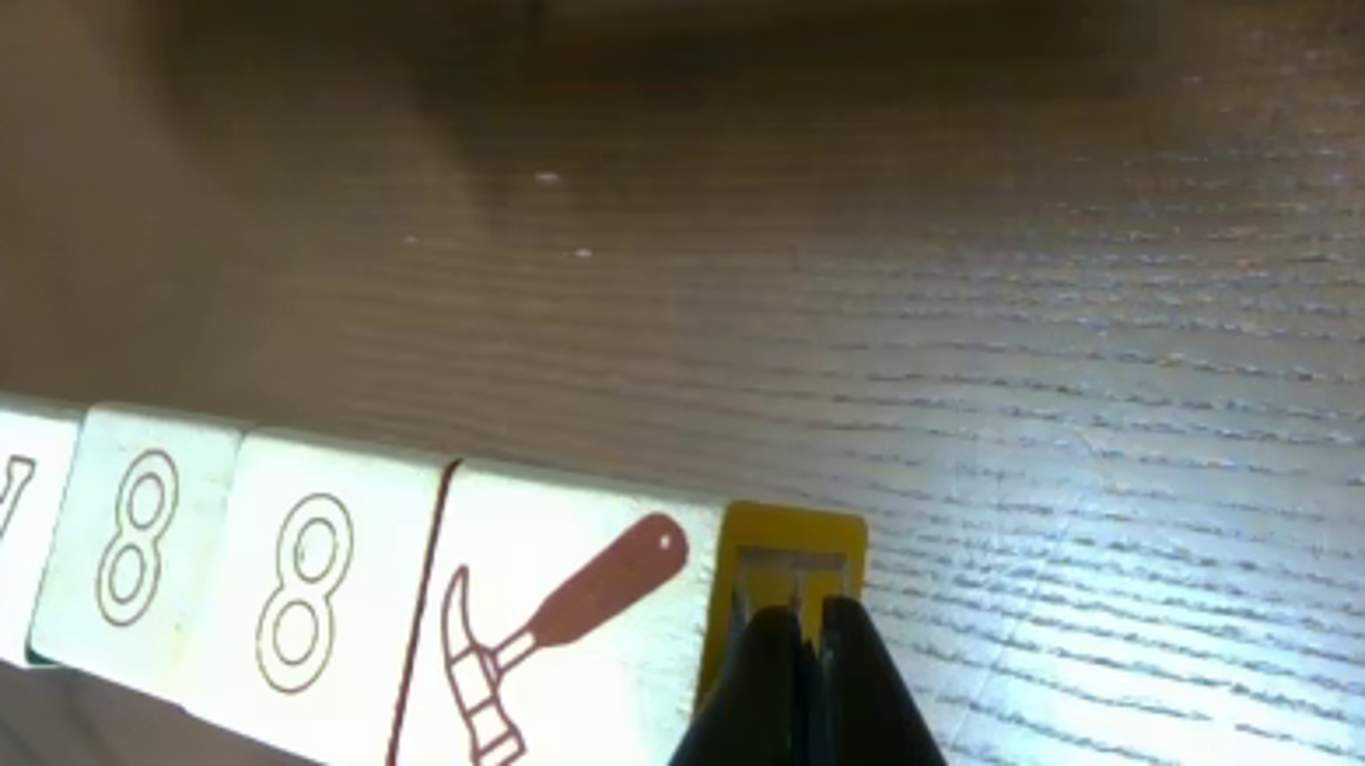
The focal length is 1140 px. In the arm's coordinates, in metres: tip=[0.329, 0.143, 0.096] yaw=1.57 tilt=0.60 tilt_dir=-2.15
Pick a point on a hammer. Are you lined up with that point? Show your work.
Hammer: pixel (642, 554)
Going straight down, the gripper lands at: (1097, 433)
Gap right in the image ≈ -0.018 m
Gap up in the image ≈ 0.008 m, after correcting for the viewing angle (in raw pixels, the point is below the landing spot)
Image right, in the arm's axes = (cos(yaw), sin(yaw)) = (cos(1.57), sin(1.57)) = (0.001, 1.000)
Image up, in the arm's axes = (-sin(yaw), cos(yaw)) = (-1.000, 0.001)
Move = gap right * image right + gap up * image up = -0.018 * (0.001, 1.000) + 0.008 * (-1.000, 0.001) = (-0.008, -0.018) m
New position = tip + move = (0.329, 0.143) + (-0.008, -0.018) = (0.321, 0.125) m
Distance to move = sqrt((-0.008)^2 + (-0.018)^2) = 0.01970 m
Lined up (within 0.02 m)? 0.01970 < 0.02, so yes
